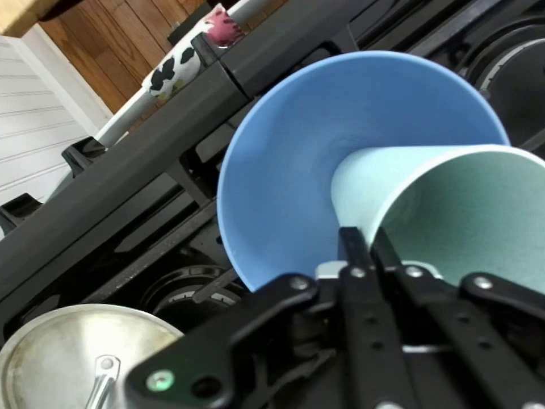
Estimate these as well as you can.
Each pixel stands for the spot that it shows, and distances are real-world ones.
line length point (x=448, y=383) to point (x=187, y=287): 30 centimetres.
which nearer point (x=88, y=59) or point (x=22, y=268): Point (x=22, y=268).
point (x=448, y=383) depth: 8 centimetres.
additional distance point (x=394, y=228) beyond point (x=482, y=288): 17 centimetres.
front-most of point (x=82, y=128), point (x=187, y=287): Point (x=187, y=287).
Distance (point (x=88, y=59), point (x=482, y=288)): 133 centimetres.
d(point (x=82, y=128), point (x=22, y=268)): 85 centimetres.
